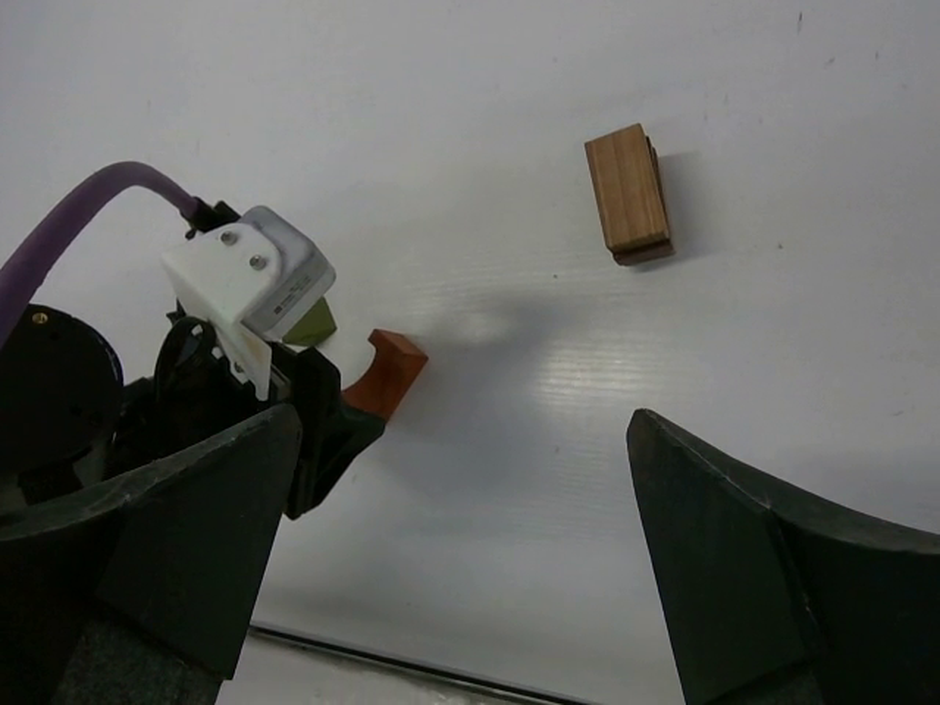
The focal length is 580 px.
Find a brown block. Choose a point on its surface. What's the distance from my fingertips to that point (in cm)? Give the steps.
Where the fingertips would meet: at (460, 422), depth ≈ 14.9 cm
Brown block: at (622, 157), depth ≈ 29.3 cm
Forward = object depth − fingertip depth = 29.3 − 14.9 = 14.4 cm
Right of the fingertips ≈ 7.7 cm
Down from the fingertips ≈ -11.6 cm
Straight-line distance = √(forward² + right² + down²) = √(14.4² + 7.7² + (-11.6)²) = 20.0 cm
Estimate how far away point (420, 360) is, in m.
0.37
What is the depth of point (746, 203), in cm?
30.7
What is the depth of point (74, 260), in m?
0.56
